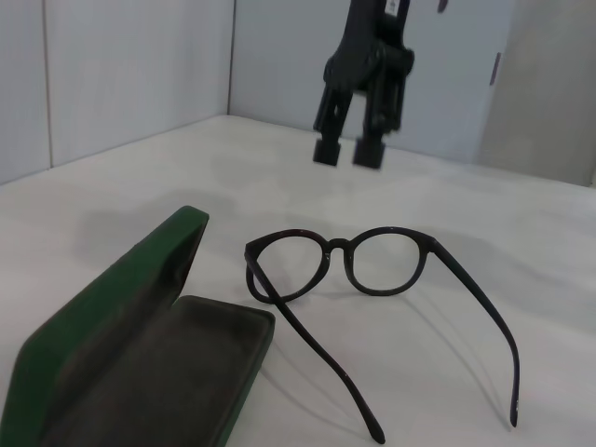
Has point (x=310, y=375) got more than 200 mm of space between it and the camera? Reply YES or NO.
YES
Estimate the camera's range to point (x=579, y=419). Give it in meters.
around 0.321 m
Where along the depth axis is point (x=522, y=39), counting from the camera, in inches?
around 29.9 in
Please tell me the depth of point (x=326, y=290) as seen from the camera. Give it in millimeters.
around 423 mm
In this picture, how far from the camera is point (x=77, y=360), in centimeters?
around 21.6 cm
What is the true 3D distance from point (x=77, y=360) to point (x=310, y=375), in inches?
around 5.8 in
